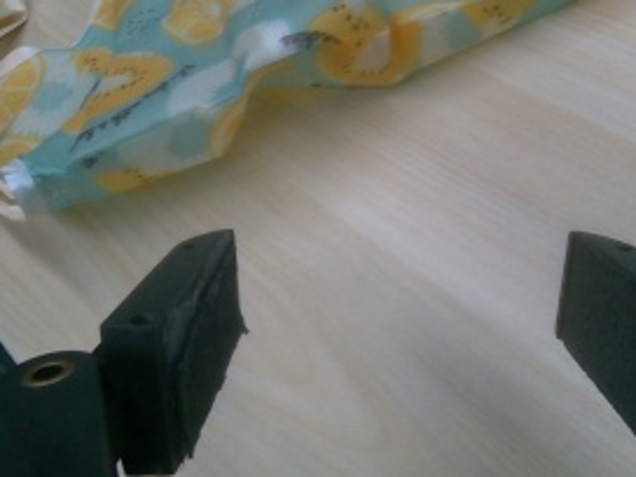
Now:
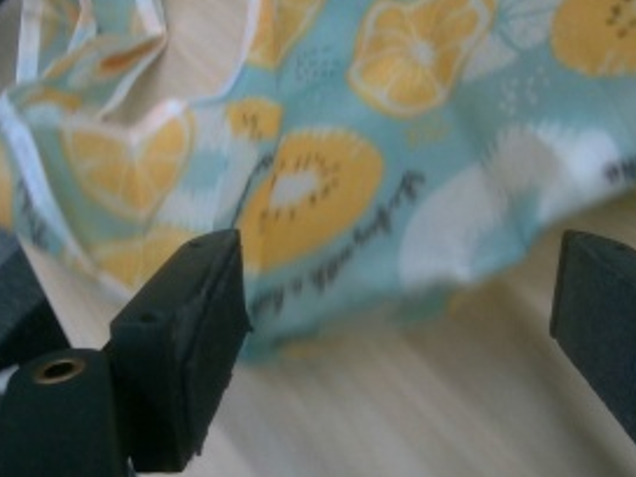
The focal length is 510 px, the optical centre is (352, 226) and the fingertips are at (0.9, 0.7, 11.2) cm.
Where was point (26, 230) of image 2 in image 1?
out of view
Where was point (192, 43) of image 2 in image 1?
[49, 19]
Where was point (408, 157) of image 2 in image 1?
[188, 60]
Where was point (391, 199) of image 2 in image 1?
[171, 77]
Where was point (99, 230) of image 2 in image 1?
out of view
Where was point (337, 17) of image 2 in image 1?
out of view
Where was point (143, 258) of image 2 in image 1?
out of view
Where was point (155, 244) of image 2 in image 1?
[8, 149]
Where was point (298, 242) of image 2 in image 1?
[108, 105]
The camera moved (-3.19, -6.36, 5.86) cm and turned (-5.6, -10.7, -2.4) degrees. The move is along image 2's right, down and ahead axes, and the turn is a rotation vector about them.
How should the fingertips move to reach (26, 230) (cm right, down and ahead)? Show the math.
Match in image 1: out of view, so can't triangulate
Estimated depth ≈ 16.2 cm
Right of the camera = (x - centre x) × depth / focal length = (26 - 352) × 16.2 / 510 = -10.4 cm
Down from the camera = (y - centre y) × depth / focal length = (230 - 226) × 16.2 / 510 = 0.1 cm
From the fingertips = (right, down, depth) - fingertips = (-10.4, 0.1, 16.2) - (0.9, 0.7, 11.2) = (-11.3, -0.6, 5.0) cm
Between the fingers? no
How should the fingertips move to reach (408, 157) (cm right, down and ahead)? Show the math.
Match in image 1: (188, 60)
Lens distortion: small
Corrected for the turn = (188, 60) rotated by (5.6, 10.7, 2.4) degrees = (292, 6)
Parallax in y = 6 - 157 = -151 px
Pixels from centre = 6 - 226 = -220 px
Depth = (focal length × move down - pixels from centre × move ahead) / parallax = (510 × (-6.36) - (-220) × 5.86) / (-151) = (-3243.6 - (-1289.2)) / (-151) = -1954.4 / (-151) = 12.9 cm
Right of the camera = (x - centre x) × depth / focal length = (408 - 352) × 12.9 / 510 = 1.4 cm
Down from the camera = (y - centre y) × depth / focal length = (157 - 226) × 12.9 / 510 = -1.7 cm
From the fingertips = (right, down, depth) - fingertips = (1.4, -1.7, 12.9) - (0.9, 0.7, 11.2) = (0.5, -2.4, 1.7) cm
Between the fingers? no
